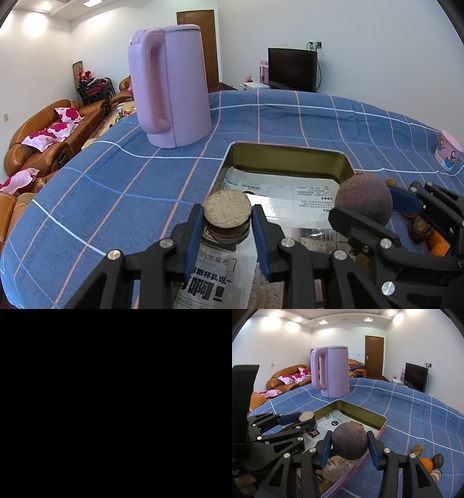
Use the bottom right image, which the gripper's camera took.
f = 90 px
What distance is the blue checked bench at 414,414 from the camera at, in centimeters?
About 25.4cm.
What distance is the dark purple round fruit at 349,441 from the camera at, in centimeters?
About 8.8cm.
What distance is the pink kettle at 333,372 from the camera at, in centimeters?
About 33.0cm.
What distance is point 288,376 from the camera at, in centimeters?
About 188.5cm.
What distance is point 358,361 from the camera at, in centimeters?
About 385.2cm.
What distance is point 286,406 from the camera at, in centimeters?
About 29.1cm.
